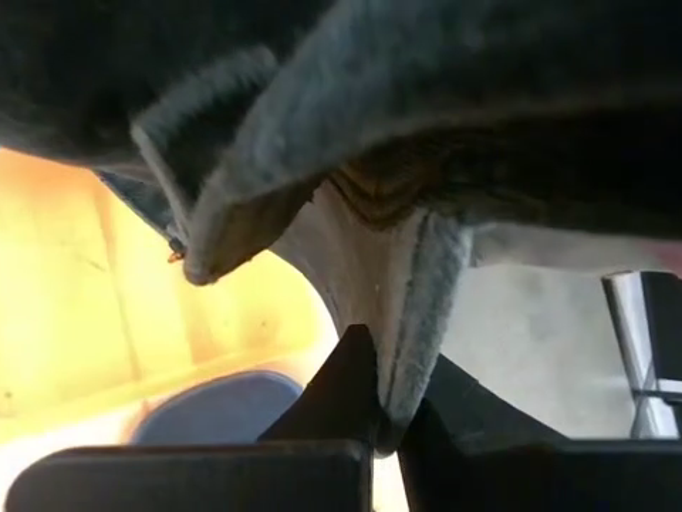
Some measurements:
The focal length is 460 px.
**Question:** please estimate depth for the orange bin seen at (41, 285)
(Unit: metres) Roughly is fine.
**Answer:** roughly 0.36 metres

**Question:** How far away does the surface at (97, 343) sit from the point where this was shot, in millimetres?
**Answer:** roughly 367 millimetres

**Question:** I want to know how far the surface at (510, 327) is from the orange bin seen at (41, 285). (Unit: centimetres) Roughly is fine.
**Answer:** roughly 172 centimetres

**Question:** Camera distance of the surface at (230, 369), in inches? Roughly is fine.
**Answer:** roughly 16 inches

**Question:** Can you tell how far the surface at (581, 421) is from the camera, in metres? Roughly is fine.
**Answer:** roughly 1.91 metres

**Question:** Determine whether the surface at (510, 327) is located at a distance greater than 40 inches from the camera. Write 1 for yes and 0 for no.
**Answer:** 1

